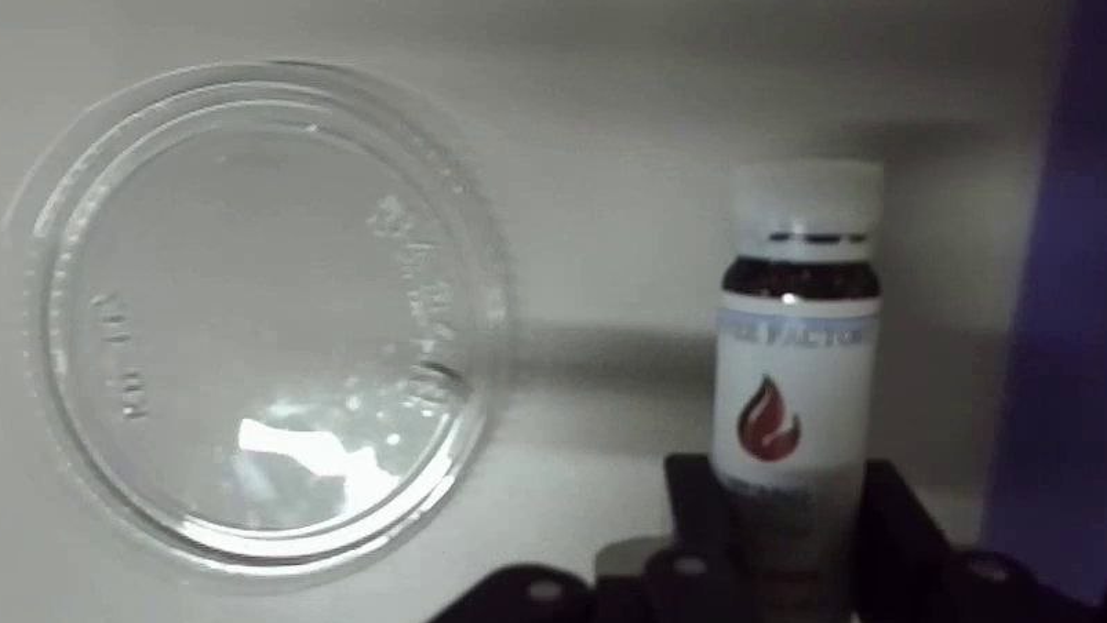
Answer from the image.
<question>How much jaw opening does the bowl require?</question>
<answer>Around 11.9 cm, I'd say.</answer>
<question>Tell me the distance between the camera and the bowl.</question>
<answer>Somewhere near 24.3 cm.</answer>
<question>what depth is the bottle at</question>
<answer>It's roughly 14.9 cm from the lens.</answer>
